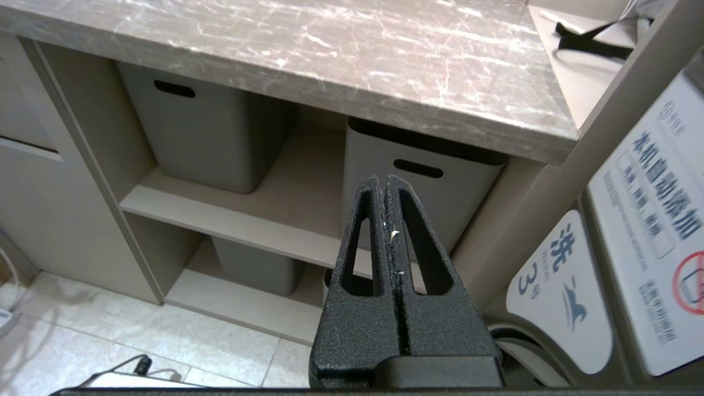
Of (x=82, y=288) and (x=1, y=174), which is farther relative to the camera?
(x=82, y=288)

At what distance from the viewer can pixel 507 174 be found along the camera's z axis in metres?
0.520

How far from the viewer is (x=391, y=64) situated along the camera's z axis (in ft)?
1.438

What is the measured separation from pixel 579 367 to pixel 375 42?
42.9 centimetres

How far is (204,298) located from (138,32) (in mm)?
833

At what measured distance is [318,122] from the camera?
1024 millimetres

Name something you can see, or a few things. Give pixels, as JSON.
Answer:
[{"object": "grey tubs", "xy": [417, 182]}]

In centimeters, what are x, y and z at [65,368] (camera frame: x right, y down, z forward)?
(-76.0, 44.7, 92.2)

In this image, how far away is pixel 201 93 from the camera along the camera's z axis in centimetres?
62.4

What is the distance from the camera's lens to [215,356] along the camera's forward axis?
984 mm

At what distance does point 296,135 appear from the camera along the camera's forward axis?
977 mm

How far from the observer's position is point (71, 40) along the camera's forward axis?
0.430m

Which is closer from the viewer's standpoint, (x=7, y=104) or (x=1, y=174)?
(x=7, y=104)

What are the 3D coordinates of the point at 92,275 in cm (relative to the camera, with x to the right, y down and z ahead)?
(-75.2, 21.9, 100.6)

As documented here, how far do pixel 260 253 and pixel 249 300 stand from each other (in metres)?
0.215

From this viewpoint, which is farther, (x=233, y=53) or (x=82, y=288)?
(x=82, y=288)

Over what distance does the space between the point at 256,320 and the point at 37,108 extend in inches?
28.46

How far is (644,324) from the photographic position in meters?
0.206
